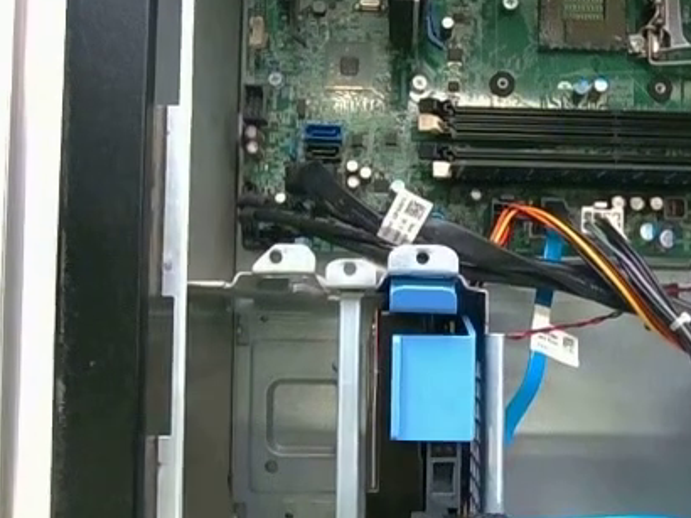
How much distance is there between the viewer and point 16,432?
0.328 meters

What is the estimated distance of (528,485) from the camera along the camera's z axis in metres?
0.311

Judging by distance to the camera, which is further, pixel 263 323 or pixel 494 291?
pixel 263 323

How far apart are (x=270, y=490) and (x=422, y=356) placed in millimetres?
181

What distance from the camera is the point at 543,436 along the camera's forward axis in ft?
1.024

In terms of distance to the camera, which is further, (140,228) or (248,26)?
(248,26)

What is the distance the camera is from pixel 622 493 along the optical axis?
0.307 m

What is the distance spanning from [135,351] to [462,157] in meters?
0.188

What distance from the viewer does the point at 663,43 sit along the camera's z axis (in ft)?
0.994

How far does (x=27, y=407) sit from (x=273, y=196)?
0.155 meters

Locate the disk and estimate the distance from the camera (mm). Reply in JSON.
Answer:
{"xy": [430, 378], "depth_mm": 162}

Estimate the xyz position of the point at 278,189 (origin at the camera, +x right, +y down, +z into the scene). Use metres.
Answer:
(-0.029, -0.031, 0.310)

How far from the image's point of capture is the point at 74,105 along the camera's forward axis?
15.6 cm

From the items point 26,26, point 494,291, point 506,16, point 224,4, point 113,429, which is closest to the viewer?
point 113,429

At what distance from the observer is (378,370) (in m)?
0.168

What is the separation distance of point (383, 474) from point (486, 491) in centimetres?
2.8

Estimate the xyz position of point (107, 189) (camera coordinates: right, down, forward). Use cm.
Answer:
(-5.2, -1.5, 15.4)

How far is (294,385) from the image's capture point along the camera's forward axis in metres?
0.319
